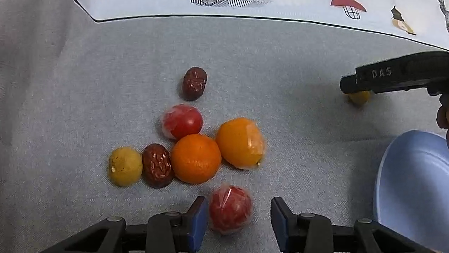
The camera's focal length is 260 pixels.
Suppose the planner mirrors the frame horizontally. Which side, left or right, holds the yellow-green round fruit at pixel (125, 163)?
Right.
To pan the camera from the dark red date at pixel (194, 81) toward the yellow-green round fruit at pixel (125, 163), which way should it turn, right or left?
Left.
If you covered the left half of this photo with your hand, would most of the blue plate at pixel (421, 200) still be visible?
Yes.
